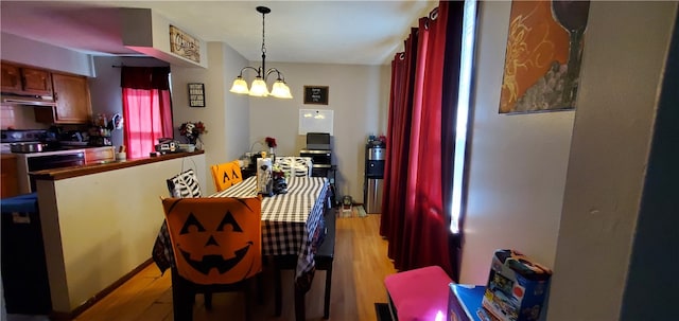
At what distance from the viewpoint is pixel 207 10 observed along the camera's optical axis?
7.25ft

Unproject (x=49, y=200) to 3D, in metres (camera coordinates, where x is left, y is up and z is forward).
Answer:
(1.79, -0.25, 1.54)

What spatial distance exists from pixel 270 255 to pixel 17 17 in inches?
137

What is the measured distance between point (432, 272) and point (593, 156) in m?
1.29

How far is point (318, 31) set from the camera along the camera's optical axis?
2613 millimetres

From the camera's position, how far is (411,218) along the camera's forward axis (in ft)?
6.97

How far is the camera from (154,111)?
4.02 metres

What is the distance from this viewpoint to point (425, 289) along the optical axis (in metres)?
1.43

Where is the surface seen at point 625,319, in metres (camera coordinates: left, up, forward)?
(-0.47, -0.26, 0.41)

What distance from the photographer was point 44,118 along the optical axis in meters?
3.63

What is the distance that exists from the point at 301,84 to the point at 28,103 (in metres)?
3.53

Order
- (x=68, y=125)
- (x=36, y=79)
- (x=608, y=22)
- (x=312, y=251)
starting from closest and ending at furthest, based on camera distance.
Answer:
(x=608, y=22), (x=312, y=251), (x=36, y=79), (x=68, y=125)

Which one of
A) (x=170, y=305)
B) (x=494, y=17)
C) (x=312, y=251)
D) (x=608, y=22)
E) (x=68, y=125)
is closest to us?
(x=608, y=22)

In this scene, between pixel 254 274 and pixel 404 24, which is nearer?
pixel 254 274

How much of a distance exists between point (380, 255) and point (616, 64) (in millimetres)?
2484

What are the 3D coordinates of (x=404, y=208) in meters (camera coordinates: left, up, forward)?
(-0.62, -0.45, 2.39)

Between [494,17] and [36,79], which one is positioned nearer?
[494,17]

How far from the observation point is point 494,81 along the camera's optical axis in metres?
1.21

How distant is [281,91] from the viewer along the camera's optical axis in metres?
2.11

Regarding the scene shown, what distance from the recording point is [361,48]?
124 inches

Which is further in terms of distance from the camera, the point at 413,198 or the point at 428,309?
the point at 413,198

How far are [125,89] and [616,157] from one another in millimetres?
5367

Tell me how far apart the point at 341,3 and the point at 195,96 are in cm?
222
